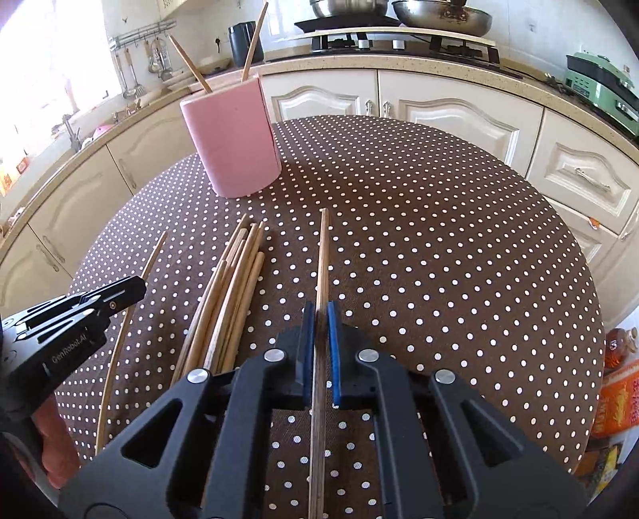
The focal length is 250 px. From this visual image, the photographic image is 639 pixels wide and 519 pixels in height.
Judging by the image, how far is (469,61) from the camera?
1.437ft

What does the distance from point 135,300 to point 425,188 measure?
26.0cm

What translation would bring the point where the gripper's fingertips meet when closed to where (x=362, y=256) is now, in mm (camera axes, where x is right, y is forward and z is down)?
(27, 38, -29)

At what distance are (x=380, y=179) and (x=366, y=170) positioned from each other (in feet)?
0.068

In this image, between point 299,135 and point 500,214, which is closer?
point 500,214

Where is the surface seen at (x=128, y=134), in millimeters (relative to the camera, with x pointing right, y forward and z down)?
(-729, 644, -419)

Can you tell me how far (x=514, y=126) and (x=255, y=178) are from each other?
0.554 m

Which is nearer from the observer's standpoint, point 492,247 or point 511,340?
point 511,340

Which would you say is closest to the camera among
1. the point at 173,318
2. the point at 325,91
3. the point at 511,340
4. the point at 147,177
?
the point at 511,340

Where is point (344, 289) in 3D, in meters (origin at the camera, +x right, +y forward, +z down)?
(0.015, 0.152, 0.027)

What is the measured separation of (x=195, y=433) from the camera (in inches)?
1.69

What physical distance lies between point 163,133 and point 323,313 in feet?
3.432

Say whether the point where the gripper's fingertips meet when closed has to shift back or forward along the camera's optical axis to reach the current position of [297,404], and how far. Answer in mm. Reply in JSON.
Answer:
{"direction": "back", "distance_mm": 67}

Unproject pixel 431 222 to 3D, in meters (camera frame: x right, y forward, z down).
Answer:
(0.087, 0.181, -0.019)

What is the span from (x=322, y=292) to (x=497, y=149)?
0.575m

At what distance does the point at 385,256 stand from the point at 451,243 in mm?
53

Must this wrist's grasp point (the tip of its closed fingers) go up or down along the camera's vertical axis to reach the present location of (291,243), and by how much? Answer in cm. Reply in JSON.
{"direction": "up", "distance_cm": 3.8}

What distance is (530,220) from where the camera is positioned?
6.55 inches

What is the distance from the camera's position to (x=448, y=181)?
214 mm

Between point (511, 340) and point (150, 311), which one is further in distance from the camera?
point (150, 311)

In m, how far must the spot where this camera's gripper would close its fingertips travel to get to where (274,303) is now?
0.038

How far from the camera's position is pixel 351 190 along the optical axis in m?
0.219

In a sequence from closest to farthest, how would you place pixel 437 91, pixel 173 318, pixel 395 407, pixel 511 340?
pixel 395 407 → pixel 511 340 → pixel 173 318 → pixel 437 91

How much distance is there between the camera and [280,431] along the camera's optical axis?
9.7 centimetres

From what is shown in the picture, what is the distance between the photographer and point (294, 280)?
16.3cm

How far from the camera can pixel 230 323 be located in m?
0.137

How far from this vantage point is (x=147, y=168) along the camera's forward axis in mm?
778
